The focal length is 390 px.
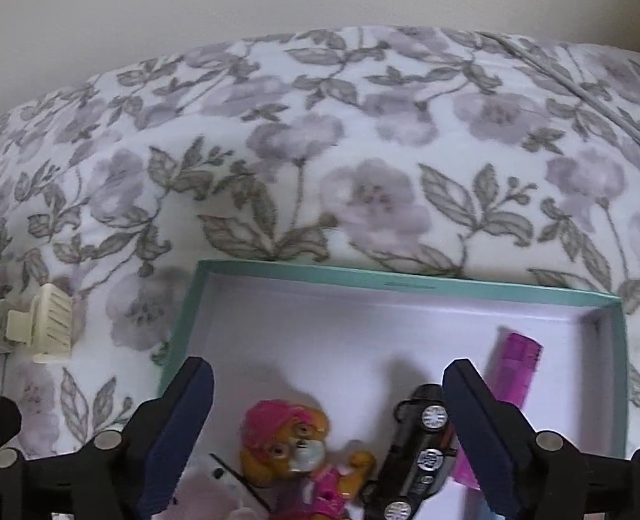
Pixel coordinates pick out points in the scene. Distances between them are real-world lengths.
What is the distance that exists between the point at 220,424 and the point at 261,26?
359mm

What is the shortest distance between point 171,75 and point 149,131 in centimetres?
8.8

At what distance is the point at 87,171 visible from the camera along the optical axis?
0.295m

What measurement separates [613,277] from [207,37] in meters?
0.425

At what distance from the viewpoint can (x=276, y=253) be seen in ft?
0.761

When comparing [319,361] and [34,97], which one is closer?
[319,361]

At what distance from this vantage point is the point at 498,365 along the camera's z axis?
0.174 metres

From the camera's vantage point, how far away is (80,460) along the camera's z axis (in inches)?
2.44

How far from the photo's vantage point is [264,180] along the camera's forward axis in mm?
257

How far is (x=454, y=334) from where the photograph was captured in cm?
19.0

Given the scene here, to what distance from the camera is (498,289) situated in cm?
17.4

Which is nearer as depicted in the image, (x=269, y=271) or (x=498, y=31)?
(x=269, y=271)

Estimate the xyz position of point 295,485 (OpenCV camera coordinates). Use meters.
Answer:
(-0.010, 0.094, 0.142)

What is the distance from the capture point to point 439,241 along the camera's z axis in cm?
21.7

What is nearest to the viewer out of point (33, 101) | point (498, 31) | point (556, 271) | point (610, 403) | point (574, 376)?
point (610, 403)

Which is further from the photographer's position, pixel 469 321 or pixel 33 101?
pixel 33 101

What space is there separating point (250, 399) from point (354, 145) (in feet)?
0.578

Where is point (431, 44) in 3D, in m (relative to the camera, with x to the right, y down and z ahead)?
(0.100, -0.193, 0.298)

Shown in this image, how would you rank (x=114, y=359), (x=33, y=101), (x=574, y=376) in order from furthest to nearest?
(x=33, y=101) > (x=114, y=359) > (x=574, y=376)

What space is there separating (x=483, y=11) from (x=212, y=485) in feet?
1.392

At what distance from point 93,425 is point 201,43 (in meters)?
0.377

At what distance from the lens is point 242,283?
8.54 inches

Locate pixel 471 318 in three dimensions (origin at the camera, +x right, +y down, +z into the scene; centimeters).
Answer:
(8.0, 3.1, 19.2)
